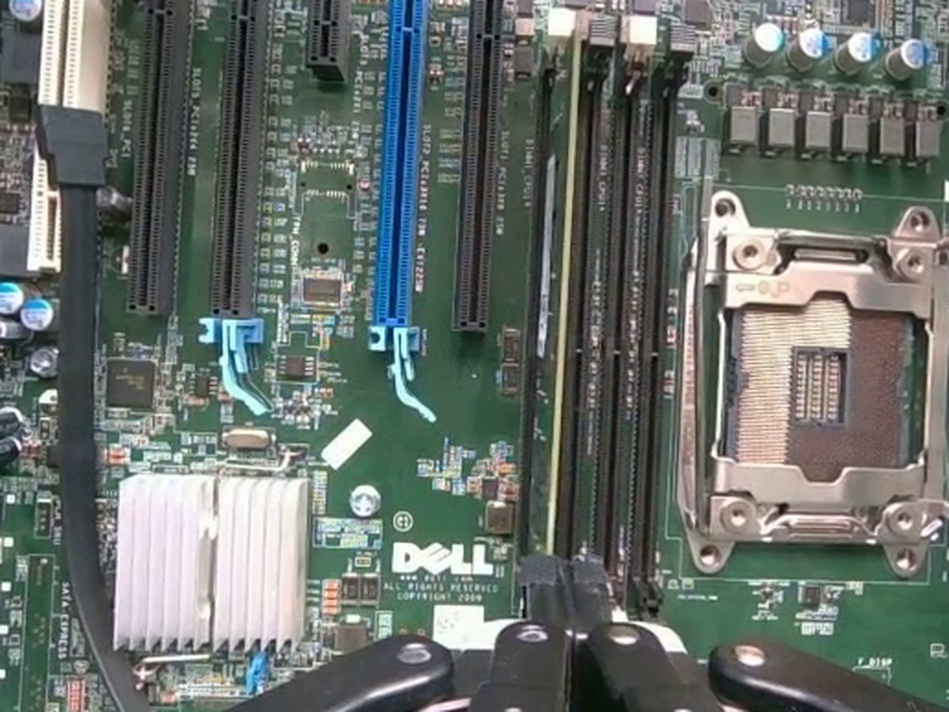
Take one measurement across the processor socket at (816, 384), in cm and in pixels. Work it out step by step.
True size ≈ 8.3 cm
Opposite edges: (813, 541), (819, 234)
Apparent size = √((819 - 813)² + (541 - 234)²) = 307 px
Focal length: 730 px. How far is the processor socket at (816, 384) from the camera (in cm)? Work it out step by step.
Distance from the camera = focal length × true size / apparent size = 730 × 8.3 / 307 = 19.7 cm
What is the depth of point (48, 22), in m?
0.171
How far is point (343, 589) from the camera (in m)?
0.189
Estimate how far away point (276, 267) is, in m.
0.190
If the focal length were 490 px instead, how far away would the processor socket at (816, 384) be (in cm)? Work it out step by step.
Distance from the camera = focal length × true size / apparent size = 490 × 8.3 / 307 = 13.2 cm
